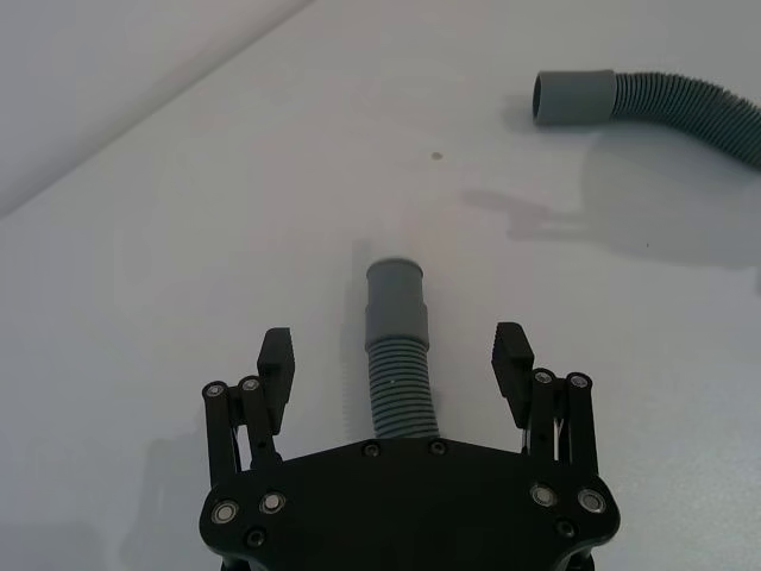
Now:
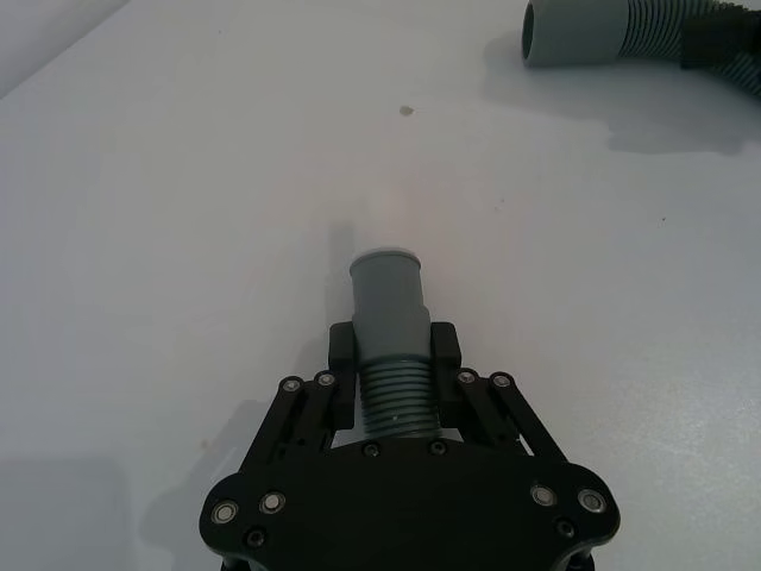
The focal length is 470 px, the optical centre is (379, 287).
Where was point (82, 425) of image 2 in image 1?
[170, 388]
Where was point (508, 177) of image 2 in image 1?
[517, 211]
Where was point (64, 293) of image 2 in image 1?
[159, 288]
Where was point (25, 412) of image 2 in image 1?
[127, 376]
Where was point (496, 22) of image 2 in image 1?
[511, 89]
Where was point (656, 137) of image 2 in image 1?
[643, 182]
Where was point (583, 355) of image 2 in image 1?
[576, 351]
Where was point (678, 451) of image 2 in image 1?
[654, 429]
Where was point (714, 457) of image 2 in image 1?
[683, 435]
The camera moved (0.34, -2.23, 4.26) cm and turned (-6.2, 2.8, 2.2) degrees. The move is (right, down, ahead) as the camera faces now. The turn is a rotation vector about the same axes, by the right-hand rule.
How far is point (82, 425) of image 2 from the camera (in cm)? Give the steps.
Same point in image 1: (170, 388)
Lens distortion: small
Corrected for the turn = (170, 388) rotated by (6.2, -2.8, -2.2) degrees = (149, 346)
Parallax in y = 346 - 425 = -79 px
Pixels from centre = 346 - 287 = 59 px
Depth = (focal length * move down - pixels from centre * move ahead) / parallax = (470 * (-2.23) - 59 * 4.26) / (-79) = (-1048.1 - 251.34) / (-79) = -1299.44 / (-79) = 16.4 cm
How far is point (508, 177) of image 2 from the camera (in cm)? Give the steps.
Same point in image 1: (517, 211)
Lens distortion: small
Corrected for the turn = (517, 211) rotated by (6.2, -2.8, -2.2) degrees = (491, 154)
Parallax in y = 154 - 177 = -23 px
Pixels from centre = 154 - 287 = -133 px
Depth = (focal length * move down - pixels from centre * move ahead) / parallax = (470 * (-2.23) - (-133) * 4.26) / (-23) = (-1048.1 - (-566.58)) / (-23) = -481.52 / (-23) = 20.9 cm
